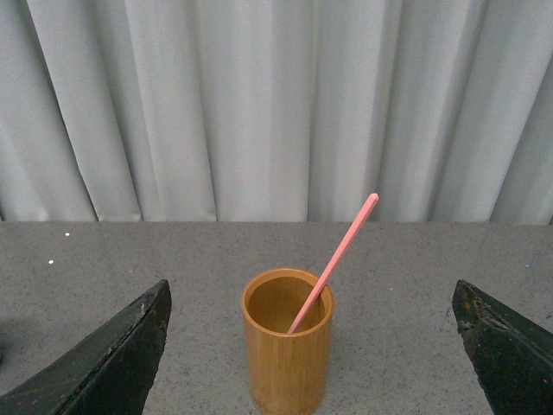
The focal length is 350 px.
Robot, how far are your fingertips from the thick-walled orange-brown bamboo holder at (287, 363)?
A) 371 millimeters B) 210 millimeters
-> B
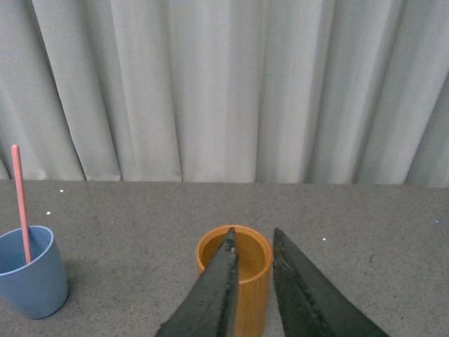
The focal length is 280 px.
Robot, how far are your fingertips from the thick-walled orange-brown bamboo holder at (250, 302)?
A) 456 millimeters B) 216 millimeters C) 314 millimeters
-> B
